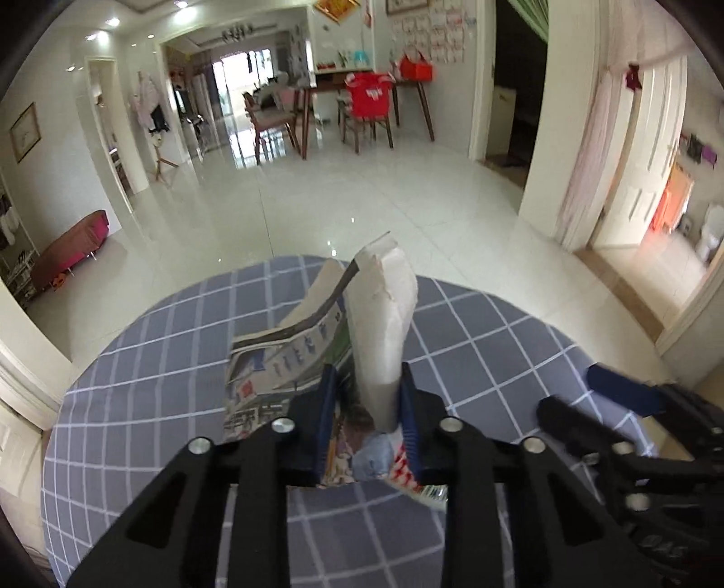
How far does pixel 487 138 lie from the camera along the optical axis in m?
2.06

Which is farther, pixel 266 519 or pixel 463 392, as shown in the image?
pixel 463 392

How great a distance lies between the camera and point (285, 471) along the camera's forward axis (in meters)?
0.06

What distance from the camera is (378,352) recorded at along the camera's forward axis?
10.4 centimetres

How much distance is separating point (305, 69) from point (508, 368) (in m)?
4.54

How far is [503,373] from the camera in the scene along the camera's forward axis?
162mm

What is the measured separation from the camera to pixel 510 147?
233.1cm

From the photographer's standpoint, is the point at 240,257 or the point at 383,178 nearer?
the point at 240,257

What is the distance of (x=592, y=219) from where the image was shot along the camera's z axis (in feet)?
3.80

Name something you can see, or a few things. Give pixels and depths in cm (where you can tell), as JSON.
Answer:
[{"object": "folded newspaper", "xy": [290, 362], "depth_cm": 14.8}, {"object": "glossy tiled floor", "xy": [362, 204], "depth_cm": 164.8}, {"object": "small red-and-white wrapper", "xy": [402, 470]}]

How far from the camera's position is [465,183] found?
1839mm

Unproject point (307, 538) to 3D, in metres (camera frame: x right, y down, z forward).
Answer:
(-0.030, 0.122, 0.104)

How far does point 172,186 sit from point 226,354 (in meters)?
3.35

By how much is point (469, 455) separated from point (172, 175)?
404.2 cm

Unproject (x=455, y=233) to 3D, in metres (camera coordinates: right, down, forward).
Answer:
(0.487, -0.368, 1.406)

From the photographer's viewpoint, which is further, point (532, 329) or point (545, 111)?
point (545, 111)

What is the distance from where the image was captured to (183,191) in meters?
2.23

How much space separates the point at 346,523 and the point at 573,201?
5.339 ft
